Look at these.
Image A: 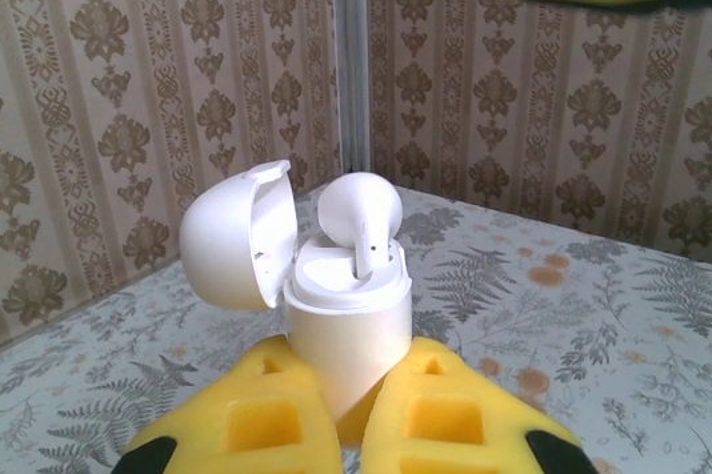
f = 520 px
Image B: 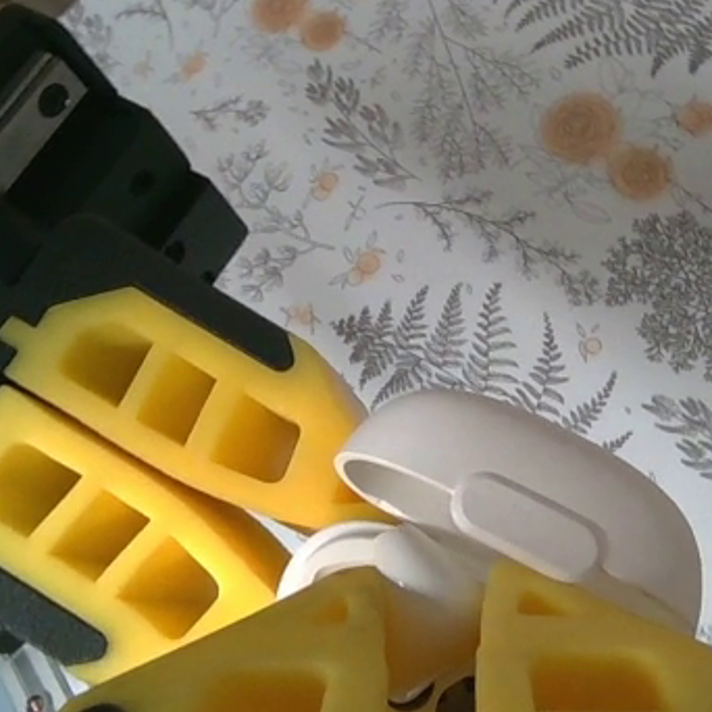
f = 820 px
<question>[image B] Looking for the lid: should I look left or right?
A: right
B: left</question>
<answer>A: right</answer>
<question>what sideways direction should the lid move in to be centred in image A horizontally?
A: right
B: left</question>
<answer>A: right</answer>
